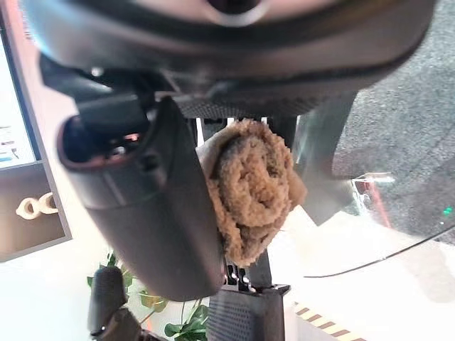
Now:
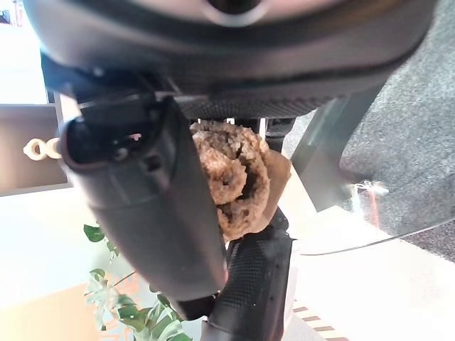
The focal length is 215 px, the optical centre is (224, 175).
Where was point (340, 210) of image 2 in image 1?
[344, 215]
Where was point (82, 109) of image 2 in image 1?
on the gripper
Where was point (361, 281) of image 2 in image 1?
[383, 285]
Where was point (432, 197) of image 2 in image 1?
[433, 188]
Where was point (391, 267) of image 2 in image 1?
[410, 265]
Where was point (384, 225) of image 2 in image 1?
[393, 223]
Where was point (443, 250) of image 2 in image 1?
out of view
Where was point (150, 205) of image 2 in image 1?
on the gripper
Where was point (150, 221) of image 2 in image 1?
on the gripper
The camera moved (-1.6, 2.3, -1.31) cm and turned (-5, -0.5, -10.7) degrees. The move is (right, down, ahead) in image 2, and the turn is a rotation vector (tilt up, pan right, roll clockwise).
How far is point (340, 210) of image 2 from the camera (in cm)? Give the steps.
In image 1: (344, 215)
Lens distortion: small
Without the rotation = (344, 215) rotated by (5, 0.5, 10.7) degrees = (337, 217)
Shift in y = 217 - 210 = 7 px, too small to triangulate
Depth ≈ 72.6 cm
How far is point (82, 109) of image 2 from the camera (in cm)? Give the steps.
In image 1: it moves with the camera, so can't triangulate
Depth ≈ 5.6 cm
